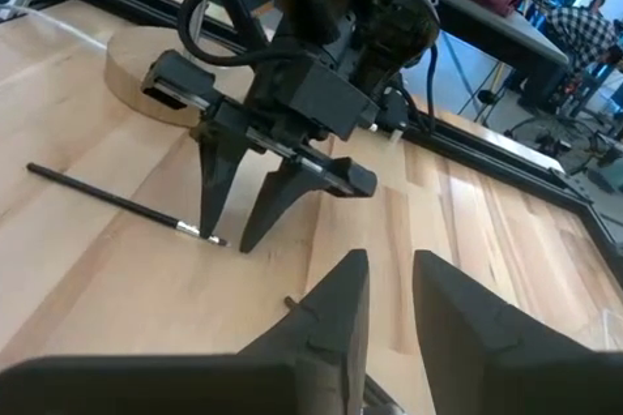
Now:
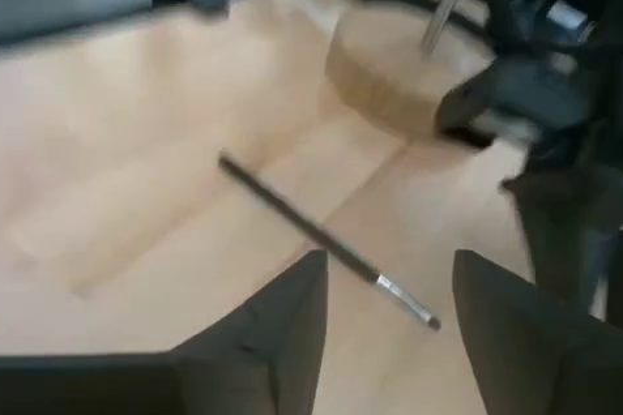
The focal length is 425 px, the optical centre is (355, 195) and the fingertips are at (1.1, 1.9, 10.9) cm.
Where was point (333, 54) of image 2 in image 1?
[109, 70]
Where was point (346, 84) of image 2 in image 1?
[126, 93]
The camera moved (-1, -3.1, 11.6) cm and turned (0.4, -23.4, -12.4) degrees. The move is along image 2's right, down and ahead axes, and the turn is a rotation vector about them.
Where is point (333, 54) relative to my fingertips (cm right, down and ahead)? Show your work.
Match in image 1: (109, 70)
Lens distortion: small
Corrected for the turn = (109, 70) rotated by (-0.4, 23.4, 12.4) degrees = (331, 61)
Disparity in y = 61 − 54 = 7 px, too small to triangulate
Depth by eye ≈ 30.4 cm
Right of the camera = (x − centre x) × depth ÷ focal length = (333 − 355) × 30.4 ÷ 425 = -1.6 cm
Down from the camera = (y − centre y) × depth ÷ focal length = (54 − 195) × 30.4 ÷ 425 = -10.1 cm
Offset = (right, down, depth) − fingertips = (-1.6, -10.1, 30.4) − (1.1, 1.9, 10.9) = (-2.7, -12.0, 19.5) cm
Between the fingers? no
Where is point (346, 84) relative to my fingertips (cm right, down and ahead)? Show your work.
Match in image 1: (126, 93)
Lens distortion: small
Corrected for the turn = (126, 93) rotated by (-0.4, 23.4, 12.4) degrees = (340, 83)
Disparity in x = 340 − 346 = -6 px, too small to triangulate
Depth by eye ≈ 29.4 cm
Right of the camera = (x − centre x) × depth ÷ focal length = (346 − 355) × 29.4 ÷ 425 = -0.6 cm
Down from the camera = (y − centre y) × depth ÷ focal length = (84 − 195) × 29.4 ÷ 425 = -7.7 cm
Offset = (right, down, depth) − fingertips = (-0.6, -7.7, 29.4) − (1.1, 1.9, 10.9) = (-1.7, -9.6, 18.5) cm
Between the fingers? no
